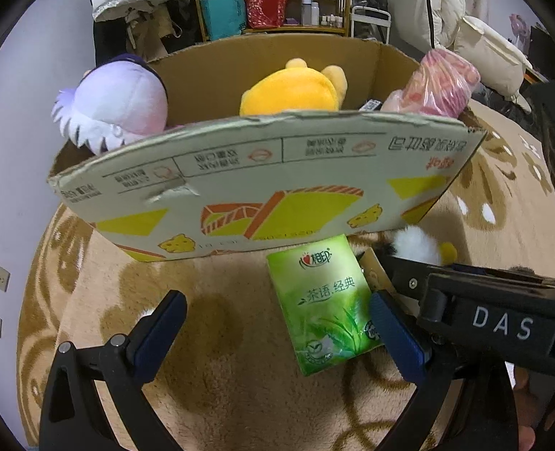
The distance between the lens and the spot at pixel x=371, y=329 is 104 mm.
The camera is separated from the spot at pixel x=390, y=325 by 81 mm.
The camera depth at the spot at pixel x=146, y=352 is 61 mm.
Going straight from the spot at pixel x=242, y=311 to the spot at pixel x=138, y=187 covers 99 mm.
Measured from the camera, the farther of the spot at pixel x=138, y=187 and the spot at pixel x=369, y=235 is the spot at pixel x=369, y=235.
The actual distance between the spot at pixel x=369, y=235 and the spot at pixel x=146, y=352 is close to 164 mm.
The vector from the spot at pixel x=390, y=325 to the spot at pixel x=371, y=329 has a length of 25 mm.
